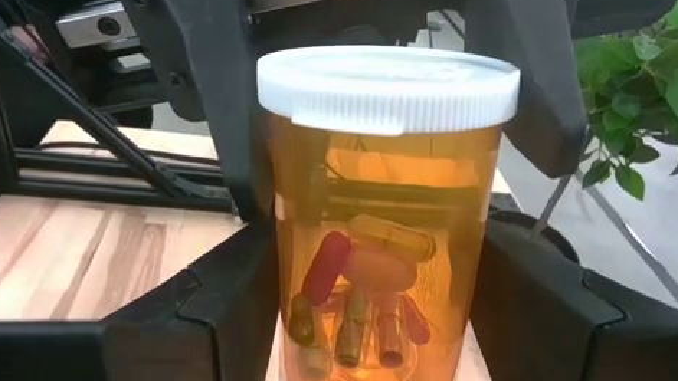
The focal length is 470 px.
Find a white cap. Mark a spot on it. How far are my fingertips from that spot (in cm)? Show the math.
Where the fingertips would meet: pixel (370, 228), depth ≈ 10.9 cm
White cap: pixel (367, 89), depth ≈ 6.5 cm
Forward = object depth - fingertip depth = 6.5 - 10.9 = -4.4 cm
Right of the fingertips ≈ -0.5 cm
Down from the fingertips ≈ -2.7 cm
Total distance = √(forward² + right² + down²) = √((-4.4)² + (-0.5)² + (-2.7)²) = 5.2 cm
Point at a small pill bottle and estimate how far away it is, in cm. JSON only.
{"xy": [389, 114], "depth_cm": 6.6}
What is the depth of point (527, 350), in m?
0.07
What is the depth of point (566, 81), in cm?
7.8
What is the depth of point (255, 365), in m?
0.08
